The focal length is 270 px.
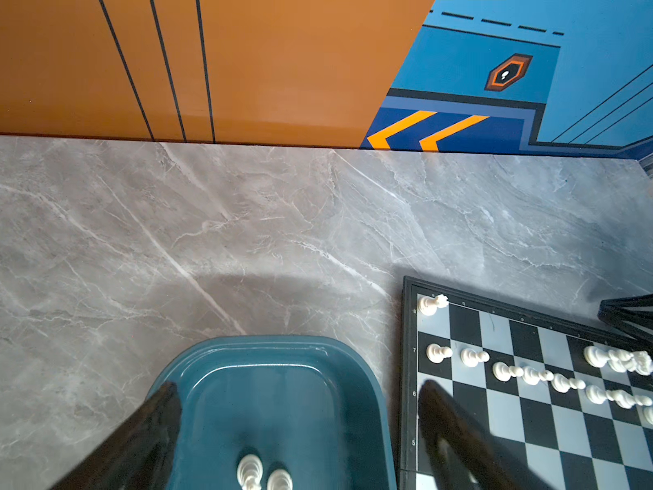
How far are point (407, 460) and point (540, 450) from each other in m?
0.135

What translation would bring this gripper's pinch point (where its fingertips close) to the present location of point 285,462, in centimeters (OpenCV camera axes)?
(-2.5, 11.8, 13.2)

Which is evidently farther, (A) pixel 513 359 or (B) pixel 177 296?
(A) pixel 513 359

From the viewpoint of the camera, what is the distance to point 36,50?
0.698ft

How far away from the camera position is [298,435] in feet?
0.773

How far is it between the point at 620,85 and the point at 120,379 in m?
0.651

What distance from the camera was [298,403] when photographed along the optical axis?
244mm

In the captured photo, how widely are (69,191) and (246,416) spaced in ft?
0.885

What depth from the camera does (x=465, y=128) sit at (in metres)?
0.410

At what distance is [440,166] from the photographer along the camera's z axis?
16.21 inches

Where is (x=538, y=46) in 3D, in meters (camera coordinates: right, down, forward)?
(0.225, -0.200, 0.315)

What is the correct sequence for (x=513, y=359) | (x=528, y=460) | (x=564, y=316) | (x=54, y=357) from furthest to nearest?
(x=564, y=316) → (x=513, y=359) → (x=528, y=460) → (x=54, y=357)

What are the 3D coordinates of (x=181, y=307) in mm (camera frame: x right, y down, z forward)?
(-137, 55, 248)

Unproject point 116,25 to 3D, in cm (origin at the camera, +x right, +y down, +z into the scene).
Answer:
(-17.7, -17.3, 21.1)

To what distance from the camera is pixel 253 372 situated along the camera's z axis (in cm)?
24.2

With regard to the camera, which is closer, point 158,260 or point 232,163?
point 158,260

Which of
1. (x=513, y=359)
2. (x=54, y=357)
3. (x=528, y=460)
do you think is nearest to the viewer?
(x=54, y=357)

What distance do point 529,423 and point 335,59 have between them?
0.381m

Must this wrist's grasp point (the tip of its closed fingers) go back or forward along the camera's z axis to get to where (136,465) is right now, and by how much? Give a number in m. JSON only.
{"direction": "back", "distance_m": 0.028}

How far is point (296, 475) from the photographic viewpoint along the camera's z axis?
22.6 centimetres

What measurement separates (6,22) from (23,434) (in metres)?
0.302

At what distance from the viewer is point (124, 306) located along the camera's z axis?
0.768ft

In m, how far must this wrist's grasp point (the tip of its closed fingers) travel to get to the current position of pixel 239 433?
0.173

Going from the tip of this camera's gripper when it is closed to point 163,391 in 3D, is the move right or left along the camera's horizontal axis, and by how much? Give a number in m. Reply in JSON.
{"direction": "left", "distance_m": 0.041}

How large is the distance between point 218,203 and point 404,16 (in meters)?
0.248

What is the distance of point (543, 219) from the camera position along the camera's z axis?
0.427 metres
